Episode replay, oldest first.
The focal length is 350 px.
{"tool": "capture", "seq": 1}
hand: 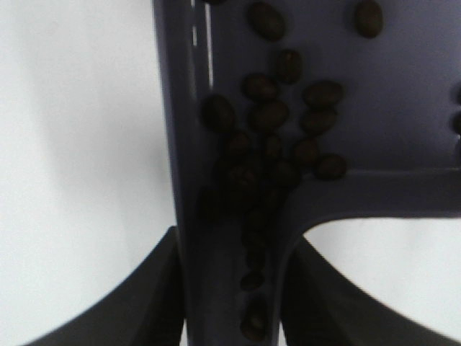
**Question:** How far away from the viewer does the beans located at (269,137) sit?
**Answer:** ~11.5 cm

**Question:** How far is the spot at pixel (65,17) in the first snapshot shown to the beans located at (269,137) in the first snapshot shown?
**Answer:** ~8.6 cm

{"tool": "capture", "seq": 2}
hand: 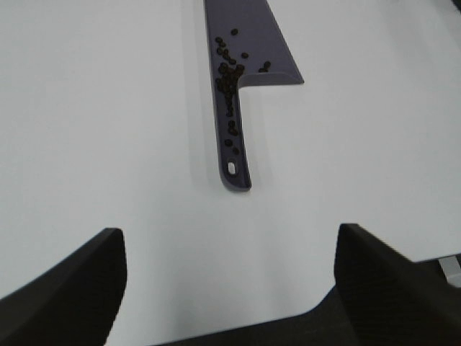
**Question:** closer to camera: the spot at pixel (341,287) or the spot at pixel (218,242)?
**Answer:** the spot at pixel (341,287)

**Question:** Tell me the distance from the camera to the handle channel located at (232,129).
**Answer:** ~38.7 cm

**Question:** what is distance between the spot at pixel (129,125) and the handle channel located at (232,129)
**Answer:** ~11.2 cm

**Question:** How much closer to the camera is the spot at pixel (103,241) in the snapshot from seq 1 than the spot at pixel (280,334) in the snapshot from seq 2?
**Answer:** 13.9 cm

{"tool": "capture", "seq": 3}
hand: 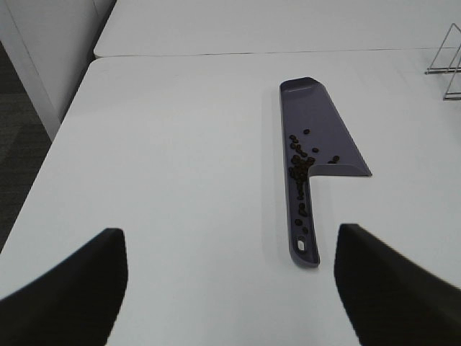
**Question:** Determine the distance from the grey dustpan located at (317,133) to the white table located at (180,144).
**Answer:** ~20.0 cm

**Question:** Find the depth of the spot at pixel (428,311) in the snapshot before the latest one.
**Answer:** ~7.3 cm

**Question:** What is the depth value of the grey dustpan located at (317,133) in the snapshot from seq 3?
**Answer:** ~52.3 cm

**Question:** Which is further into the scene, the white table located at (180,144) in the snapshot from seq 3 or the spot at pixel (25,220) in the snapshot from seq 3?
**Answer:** the white table located at (180,144) in the snapshot from seq 3

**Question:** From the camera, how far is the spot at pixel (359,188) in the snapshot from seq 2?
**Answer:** ~37.7 cm

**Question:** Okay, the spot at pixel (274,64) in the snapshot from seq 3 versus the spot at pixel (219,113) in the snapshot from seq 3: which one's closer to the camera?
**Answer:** the spot at pixel (219,113) in the snapshot from seq 3

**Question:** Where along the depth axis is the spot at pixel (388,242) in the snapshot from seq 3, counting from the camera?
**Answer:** ~40.2 cm

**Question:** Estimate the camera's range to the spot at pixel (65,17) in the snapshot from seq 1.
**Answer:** ~13.0 cm

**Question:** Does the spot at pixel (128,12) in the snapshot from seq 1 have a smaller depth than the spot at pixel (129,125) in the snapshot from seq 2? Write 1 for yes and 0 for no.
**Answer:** 1

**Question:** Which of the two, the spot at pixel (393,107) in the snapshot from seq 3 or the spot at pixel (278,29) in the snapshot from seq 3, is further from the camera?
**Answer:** the spot at pixel (278,29) in the snapshot from seq 3

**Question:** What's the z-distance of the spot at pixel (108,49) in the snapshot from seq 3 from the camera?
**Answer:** ~68.5 cm

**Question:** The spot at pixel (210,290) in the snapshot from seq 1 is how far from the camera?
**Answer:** ~12.7 cm

